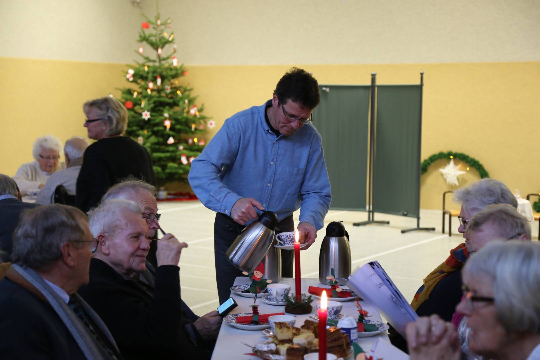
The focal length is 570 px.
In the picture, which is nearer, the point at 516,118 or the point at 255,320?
the point at 255,320

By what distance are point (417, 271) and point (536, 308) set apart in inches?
196

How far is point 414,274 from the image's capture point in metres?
5.80

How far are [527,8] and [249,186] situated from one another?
8972 mm

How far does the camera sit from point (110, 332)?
1.94 meters

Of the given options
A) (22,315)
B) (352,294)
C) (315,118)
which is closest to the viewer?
(22,315)

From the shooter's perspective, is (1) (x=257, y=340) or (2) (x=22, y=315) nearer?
(2) (x=22, y=315)

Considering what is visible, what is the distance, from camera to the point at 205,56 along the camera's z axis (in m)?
11.9

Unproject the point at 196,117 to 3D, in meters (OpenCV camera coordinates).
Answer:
(-1.48, -1.26, 11.41)

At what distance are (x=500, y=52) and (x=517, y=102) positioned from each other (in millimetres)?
948

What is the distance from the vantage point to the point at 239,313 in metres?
2.18

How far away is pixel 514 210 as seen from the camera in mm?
2102

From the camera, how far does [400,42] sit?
10.8m

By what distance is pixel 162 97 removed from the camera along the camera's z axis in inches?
437

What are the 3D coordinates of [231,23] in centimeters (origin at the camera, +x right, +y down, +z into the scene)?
(-78, -321, 1164)

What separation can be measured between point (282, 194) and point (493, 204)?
3.54 ft

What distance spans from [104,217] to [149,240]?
23 centimetres

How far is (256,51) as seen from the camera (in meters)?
11.6

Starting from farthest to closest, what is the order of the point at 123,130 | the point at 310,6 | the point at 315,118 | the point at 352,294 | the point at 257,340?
the point at 310,6, the point at 315,118, the point at 123,130, the point at 352,294, the point at 257,340

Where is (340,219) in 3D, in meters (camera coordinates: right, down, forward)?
(1.17, 0.65, 9.38)

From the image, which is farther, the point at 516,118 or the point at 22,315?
the point at 516,118

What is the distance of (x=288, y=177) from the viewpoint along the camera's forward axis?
9.88 ft

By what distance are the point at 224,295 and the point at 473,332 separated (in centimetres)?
192
